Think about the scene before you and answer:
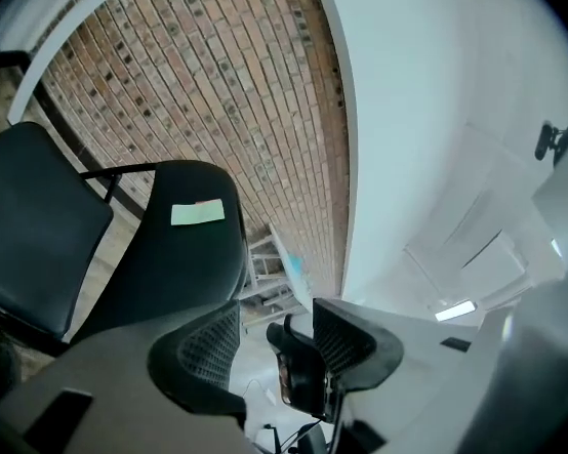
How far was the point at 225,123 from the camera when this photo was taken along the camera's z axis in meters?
0.61

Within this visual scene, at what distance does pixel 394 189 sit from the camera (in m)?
1.16

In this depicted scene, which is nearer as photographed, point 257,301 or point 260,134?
point 260,134

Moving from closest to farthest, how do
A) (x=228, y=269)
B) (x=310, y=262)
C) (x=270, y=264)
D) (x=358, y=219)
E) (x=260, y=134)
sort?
(x=228, y=269) < (x=260, y=134) < (x=270, y=264) < (x=358, y=219) < (x=310, y=262)

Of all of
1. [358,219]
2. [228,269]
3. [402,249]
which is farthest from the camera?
[402,249]

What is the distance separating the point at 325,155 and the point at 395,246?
2093mm

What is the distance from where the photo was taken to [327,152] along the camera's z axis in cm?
89.8

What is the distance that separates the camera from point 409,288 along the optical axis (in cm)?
273.5

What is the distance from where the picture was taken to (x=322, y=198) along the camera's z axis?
3.802ft

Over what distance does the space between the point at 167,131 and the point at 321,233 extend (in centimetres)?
139.2

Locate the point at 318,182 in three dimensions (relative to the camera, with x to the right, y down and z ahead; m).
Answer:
(0.240, -0.307, 1.046)

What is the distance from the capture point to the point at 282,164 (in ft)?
2.83

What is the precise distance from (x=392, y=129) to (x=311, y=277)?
1.97 m

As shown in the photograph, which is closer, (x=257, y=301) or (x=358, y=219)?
(x=358, y=219)

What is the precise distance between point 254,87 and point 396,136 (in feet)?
2.90

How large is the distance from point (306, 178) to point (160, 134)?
856mm

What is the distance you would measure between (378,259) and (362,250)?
805 mm

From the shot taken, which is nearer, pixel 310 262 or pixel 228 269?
pixel 228 269

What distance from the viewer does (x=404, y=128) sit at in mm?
761

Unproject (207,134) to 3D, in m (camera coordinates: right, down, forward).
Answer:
(-0.356, -0.438, 0.615)

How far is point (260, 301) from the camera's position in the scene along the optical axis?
2152 mm

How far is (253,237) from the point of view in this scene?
120.6cm

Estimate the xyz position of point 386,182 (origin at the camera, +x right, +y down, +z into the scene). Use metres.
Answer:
(0.794, -0.338, 1.067)
